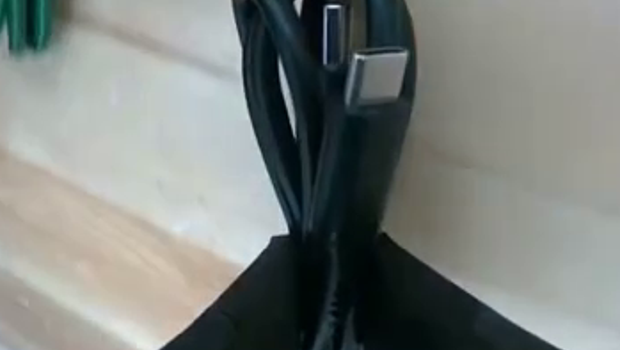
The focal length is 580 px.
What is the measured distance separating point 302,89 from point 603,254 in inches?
2.26

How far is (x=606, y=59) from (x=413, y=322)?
5.0cm

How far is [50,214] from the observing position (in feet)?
0.526

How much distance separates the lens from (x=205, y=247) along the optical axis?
0.138 metres

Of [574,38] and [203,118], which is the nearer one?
[574,38]

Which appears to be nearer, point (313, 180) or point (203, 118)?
point (313, 180)

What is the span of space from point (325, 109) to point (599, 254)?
0.053m

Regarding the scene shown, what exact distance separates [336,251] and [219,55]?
4.9cm

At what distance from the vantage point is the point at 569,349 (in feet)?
0.351

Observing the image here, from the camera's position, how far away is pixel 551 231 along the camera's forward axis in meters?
0.101

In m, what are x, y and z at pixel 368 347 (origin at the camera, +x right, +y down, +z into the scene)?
(0.010, 0.029, 0.097)

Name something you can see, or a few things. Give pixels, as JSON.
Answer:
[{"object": "coiled black USB cable", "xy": [315, 50]}]

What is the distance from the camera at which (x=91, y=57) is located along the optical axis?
13.4cm

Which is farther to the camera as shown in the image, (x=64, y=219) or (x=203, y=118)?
(x=64, y=219)

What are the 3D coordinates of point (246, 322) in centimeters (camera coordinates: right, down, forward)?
(-0.8, 1.8, 7.0)

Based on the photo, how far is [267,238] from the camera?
0.129 metres

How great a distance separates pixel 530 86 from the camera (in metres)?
0.094

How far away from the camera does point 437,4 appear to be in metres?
0.096
